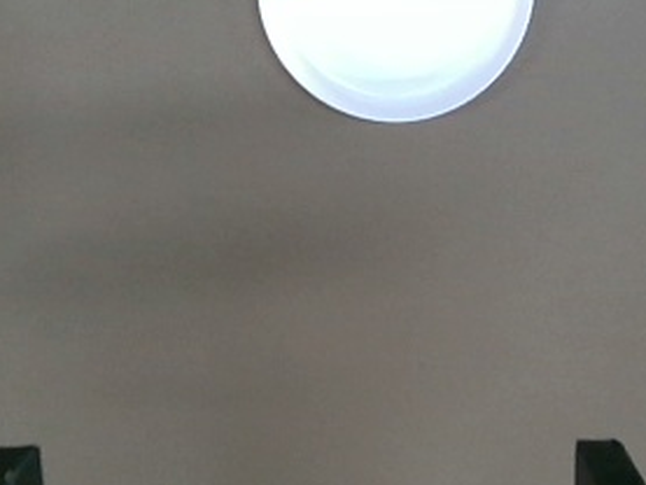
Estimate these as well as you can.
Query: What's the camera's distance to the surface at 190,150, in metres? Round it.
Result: ~0.64 m
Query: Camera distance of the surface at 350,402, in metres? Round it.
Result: ~0.69 m
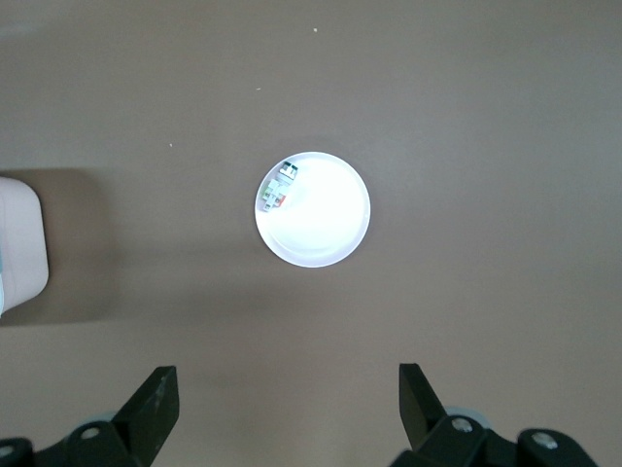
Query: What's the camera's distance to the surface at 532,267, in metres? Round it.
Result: ~0.63 m
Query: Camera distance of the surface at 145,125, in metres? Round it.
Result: ~0.60 m
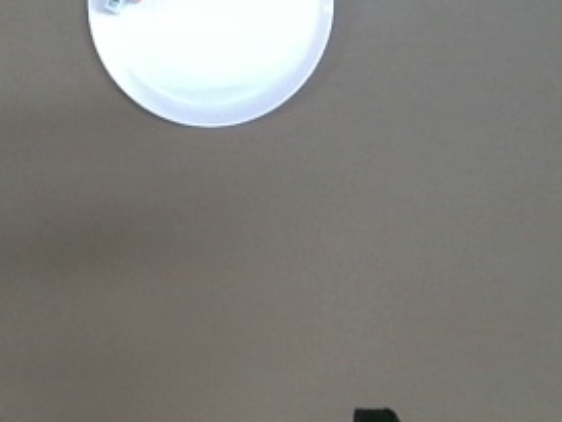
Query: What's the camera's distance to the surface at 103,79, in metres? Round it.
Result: ~0.61 m
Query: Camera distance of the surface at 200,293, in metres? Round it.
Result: ~0.66 m
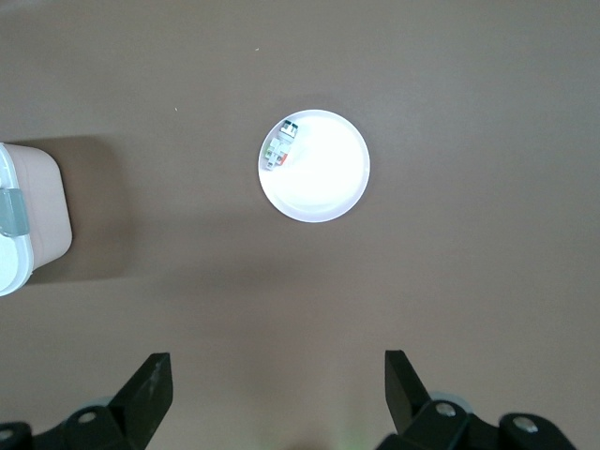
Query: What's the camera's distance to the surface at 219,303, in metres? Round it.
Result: ~0.66 m
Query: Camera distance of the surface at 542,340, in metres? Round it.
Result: ~0.65 m
